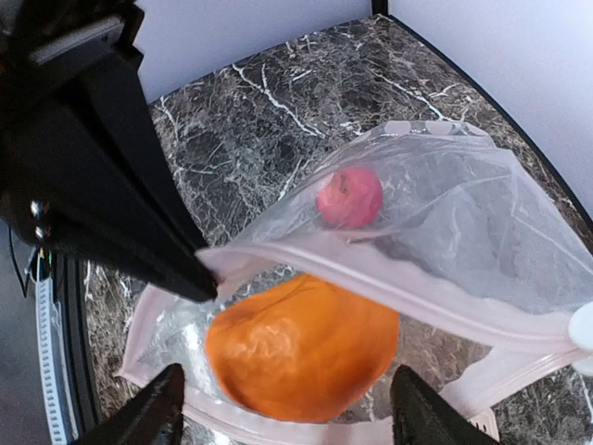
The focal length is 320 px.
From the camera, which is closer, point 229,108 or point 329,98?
point 329,98

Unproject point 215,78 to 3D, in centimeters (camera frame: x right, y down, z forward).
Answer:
(-14.3, -28.5, 57.2)

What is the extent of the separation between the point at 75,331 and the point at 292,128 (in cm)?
45.3

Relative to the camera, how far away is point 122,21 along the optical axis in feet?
0.285

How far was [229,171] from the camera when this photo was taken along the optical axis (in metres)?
0.451

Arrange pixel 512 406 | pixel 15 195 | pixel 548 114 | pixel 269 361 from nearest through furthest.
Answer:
1. pixel 15 195
2. pixel 269 361
3. pixel 512 406
4. pixel 548 114

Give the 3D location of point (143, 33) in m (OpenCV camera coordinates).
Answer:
(-0.275, -0.358, 0.486)

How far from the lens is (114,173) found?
0.072 meters

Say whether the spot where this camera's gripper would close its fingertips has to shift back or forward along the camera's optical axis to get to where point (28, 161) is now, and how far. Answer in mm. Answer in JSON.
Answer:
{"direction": "back", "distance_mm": 39}

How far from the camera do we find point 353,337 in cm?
11.2

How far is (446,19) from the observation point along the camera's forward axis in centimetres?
44.4

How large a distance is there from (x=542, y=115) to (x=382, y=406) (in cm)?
44.8

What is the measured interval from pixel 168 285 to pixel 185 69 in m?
0.621

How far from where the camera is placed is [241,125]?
0.489 metres

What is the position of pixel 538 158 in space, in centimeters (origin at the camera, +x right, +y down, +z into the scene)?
(36.4, -9.4, 35.6)

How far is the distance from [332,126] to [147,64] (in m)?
0.399

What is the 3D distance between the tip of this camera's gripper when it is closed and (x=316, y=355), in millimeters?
17

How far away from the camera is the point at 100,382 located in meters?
0.342

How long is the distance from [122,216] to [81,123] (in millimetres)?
26

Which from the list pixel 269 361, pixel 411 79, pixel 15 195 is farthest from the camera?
pixel 411 79

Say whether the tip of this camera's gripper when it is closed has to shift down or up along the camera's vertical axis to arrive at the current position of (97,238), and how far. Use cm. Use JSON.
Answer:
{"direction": "up", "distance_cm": 4.6}

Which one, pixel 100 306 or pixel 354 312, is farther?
pixel 100 306

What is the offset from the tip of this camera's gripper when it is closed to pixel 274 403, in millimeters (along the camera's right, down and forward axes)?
(-5, 17, 14)

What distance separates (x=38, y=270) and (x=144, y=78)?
431 mm

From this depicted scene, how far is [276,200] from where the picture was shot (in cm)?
41.2

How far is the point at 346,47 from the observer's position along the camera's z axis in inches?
21.10

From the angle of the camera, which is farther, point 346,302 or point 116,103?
point 346,302
